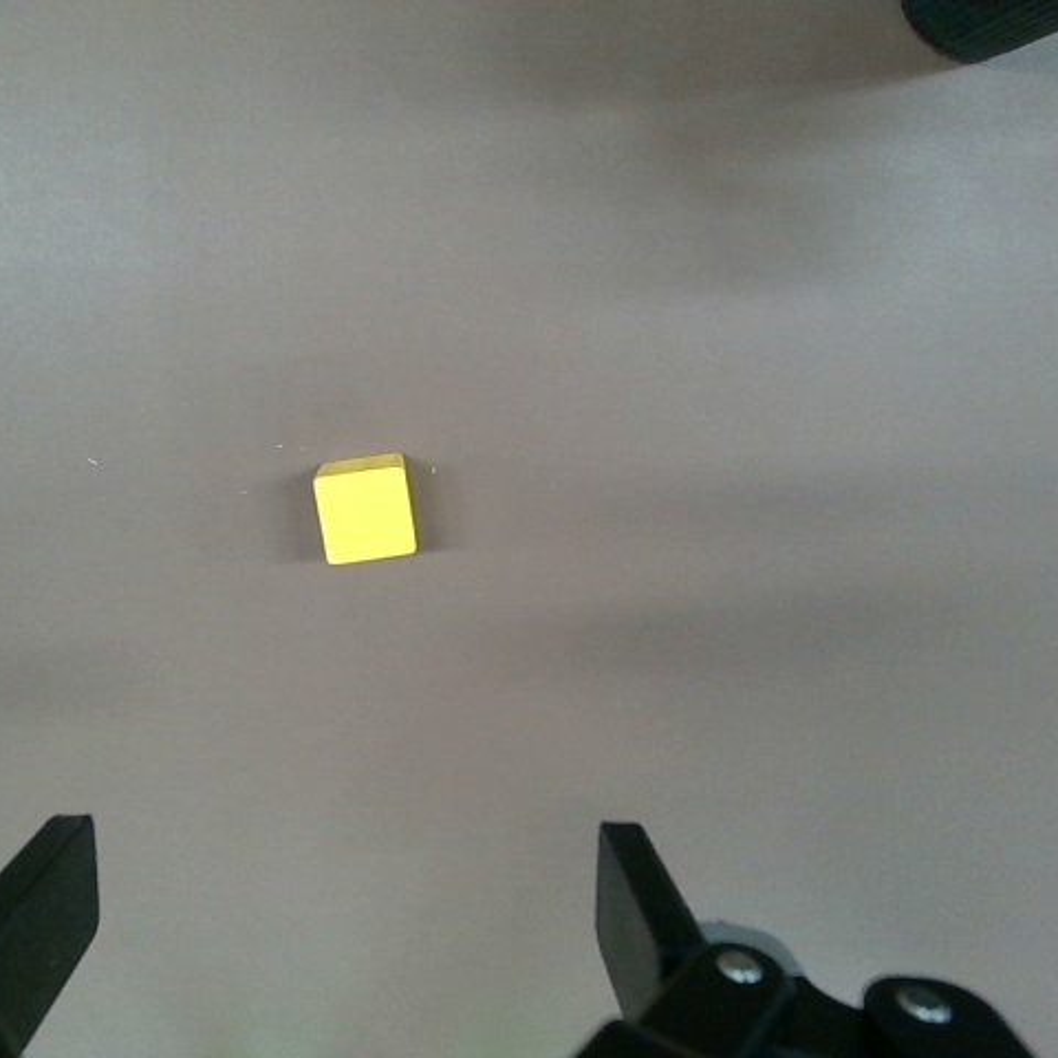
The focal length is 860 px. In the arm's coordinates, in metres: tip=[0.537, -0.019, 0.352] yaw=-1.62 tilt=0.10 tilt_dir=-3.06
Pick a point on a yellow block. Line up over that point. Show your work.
Yellow block: at (364, 494)
Going straight down, the gripper lands at: (377, 522)
Offset right in the picture ≈ -0.007 m
Offset up in the picture ≈ 0.016 m
Picture right, in the arm's axes = (cos(yaw), sin(yaw)) = (cos(-1.62), sin(-1.62)) = (-0.049, -0.999)
Picture up, in the arm's axes = (-sin(yaw), cos(yaw)) = (0.999, -0.049)
Move = offset right × picture right + offset up × picture up = -0.007 × (-0.049, -0.999) + 0.016 × (0.999, -0.049) = (0.016, 0.006) m
Goal = tip + move = (0.537, -0.019) + (0.016, 0.006) = (0.553, -0.013) m
Length of the move = √(0.016² + 0.006²) = 0.017 m
Already lined up (within 0.02 m)? 0.017 < 0.02, so yes
